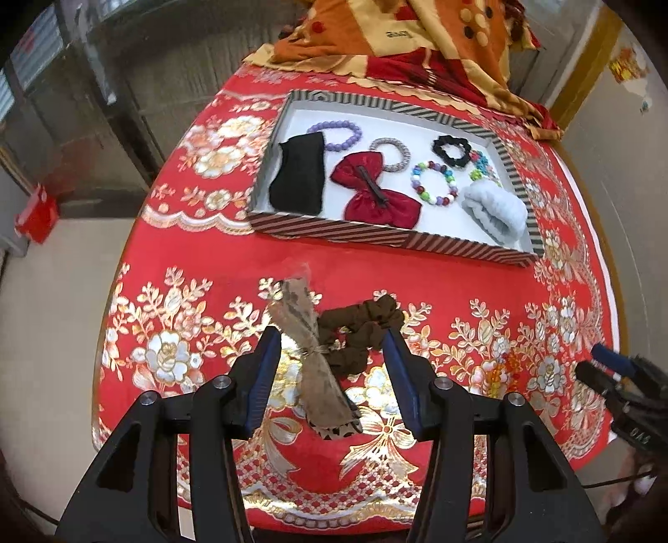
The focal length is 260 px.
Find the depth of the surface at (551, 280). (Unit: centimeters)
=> 25.5 cm
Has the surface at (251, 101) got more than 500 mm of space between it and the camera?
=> no
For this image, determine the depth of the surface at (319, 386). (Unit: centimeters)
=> 16.8 cm
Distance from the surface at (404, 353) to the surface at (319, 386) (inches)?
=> 3.6 in
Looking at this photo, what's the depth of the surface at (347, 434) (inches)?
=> 6.6 in
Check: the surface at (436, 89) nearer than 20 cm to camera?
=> no
